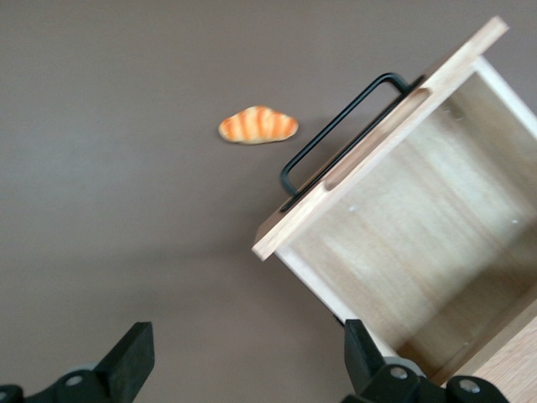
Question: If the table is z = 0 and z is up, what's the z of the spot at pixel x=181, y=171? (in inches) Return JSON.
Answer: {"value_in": 0.0}

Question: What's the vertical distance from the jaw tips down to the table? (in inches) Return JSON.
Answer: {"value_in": 16.9}

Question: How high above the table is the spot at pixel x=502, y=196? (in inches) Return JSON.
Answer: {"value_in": 7.5}

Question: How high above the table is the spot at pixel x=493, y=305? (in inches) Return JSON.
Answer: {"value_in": 7.7}

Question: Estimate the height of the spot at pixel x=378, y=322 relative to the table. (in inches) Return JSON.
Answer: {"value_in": 7.6}

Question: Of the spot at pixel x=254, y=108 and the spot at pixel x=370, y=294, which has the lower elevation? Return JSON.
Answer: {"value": "spot at pixel x=254, y=108"}

